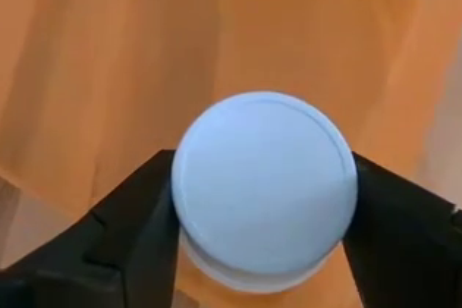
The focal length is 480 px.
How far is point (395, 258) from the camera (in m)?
0.08
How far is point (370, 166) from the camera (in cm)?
9.7
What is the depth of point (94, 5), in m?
0.22
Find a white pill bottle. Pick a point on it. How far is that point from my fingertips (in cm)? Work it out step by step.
Where the fingertips would meet: at (266, 170), depth ≈ 10.9 cm
White pill bottle: at (266, 187), depth ≈ 9.2 cm
Ahead = object depth − fingertip depth = 9.2 − 10.9 = -1.7 cm
Right of the fingertips ≈ -0.2 cm
Down from the fingertips ≈ 0.0 cm
Distance = √(ahead² + right² + down²) = √((-1.7)² + (-0.2)² + 0.0²) = 1.7 cm
